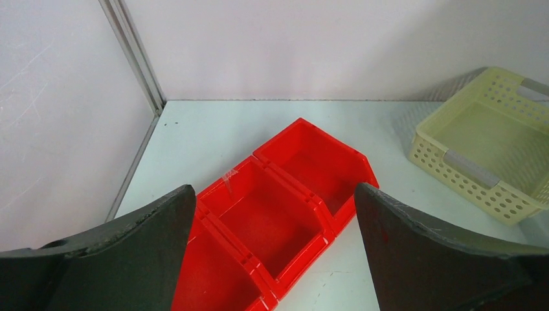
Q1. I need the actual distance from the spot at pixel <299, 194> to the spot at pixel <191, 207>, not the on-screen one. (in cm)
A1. 27.4

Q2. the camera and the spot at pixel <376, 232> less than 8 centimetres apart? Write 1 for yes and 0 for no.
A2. 0

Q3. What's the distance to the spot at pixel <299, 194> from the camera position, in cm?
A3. 40.4

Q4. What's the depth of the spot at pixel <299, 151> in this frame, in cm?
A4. 54.8

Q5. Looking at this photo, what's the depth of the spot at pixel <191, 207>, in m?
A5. 0.144

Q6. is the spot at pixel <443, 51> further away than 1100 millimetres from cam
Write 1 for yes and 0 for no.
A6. 0

